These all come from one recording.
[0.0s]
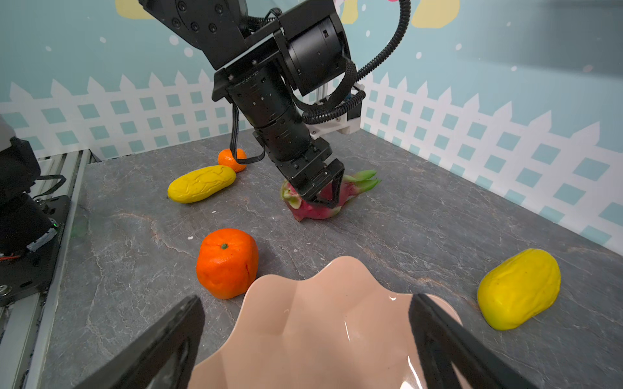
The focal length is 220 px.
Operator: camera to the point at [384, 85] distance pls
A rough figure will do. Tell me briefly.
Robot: Maybe 26 inches.
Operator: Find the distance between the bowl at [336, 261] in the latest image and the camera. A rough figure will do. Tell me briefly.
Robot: Estimated at 10 inches.
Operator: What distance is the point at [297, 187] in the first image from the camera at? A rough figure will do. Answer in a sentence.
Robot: I'd estimate 11 inches.
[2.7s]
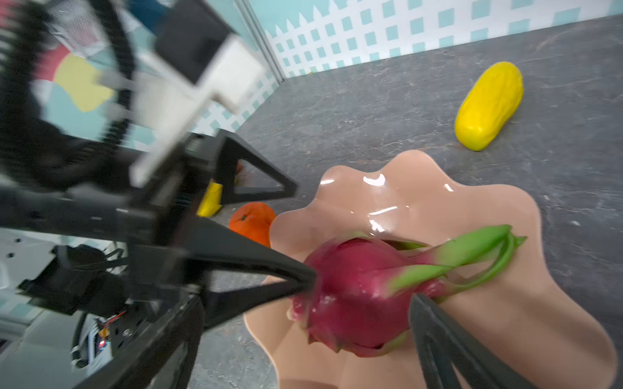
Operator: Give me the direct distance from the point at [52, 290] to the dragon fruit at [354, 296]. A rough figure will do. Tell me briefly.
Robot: roughly 17 inches
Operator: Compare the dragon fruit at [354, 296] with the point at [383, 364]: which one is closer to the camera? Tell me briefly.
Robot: The dragon fruit at [354, 296], I think.
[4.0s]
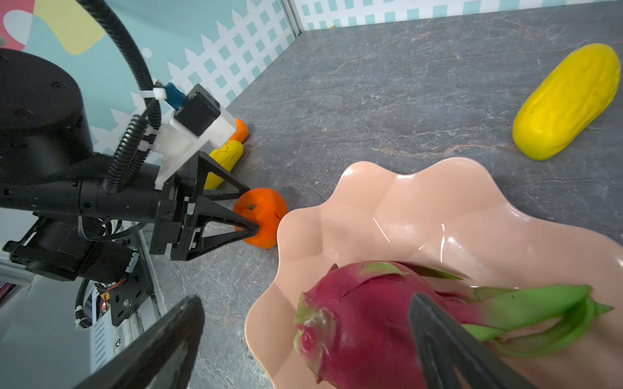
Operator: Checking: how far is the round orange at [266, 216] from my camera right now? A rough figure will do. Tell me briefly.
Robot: Around 11 inches.
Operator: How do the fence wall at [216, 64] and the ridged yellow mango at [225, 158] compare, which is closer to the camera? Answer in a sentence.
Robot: The ridged yellow mango is nearer.
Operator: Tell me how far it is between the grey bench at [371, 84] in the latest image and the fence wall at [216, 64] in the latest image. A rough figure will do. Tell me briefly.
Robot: 20 inches or so.
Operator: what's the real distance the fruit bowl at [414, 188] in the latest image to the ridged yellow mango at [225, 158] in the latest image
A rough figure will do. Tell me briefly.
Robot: Close to 13 inches.
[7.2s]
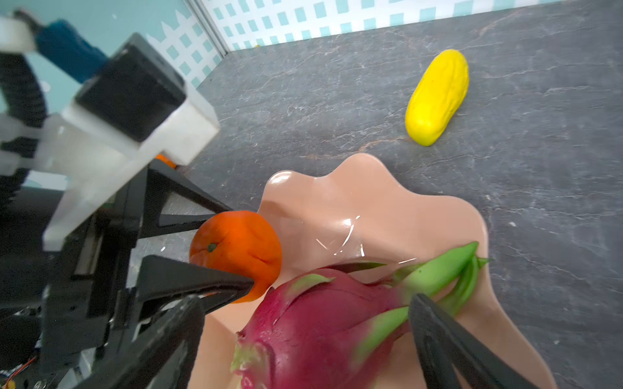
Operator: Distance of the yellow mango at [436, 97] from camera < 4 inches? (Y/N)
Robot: N
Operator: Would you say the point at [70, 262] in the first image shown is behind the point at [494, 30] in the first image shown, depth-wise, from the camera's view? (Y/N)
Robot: N
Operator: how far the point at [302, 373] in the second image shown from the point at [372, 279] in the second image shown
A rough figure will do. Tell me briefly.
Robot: Just about 4 inches.
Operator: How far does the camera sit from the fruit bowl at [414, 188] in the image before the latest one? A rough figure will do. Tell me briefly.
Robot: 9 inches.
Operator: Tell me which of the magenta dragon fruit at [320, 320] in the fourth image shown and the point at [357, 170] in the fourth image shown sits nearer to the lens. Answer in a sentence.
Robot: The magenta dragon fruit at [320, 320] in the fourth image shown is the nearer one.
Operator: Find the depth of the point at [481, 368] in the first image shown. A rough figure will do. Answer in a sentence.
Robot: The point at [481, 368] in the first image shown sits about 2 inches away.
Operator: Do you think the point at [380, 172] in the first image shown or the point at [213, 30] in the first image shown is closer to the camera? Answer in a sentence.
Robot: The closer one is the point at [213, 30] in the first image shown.
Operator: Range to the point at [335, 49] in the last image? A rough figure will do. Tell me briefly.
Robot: 19 inches from the camera.
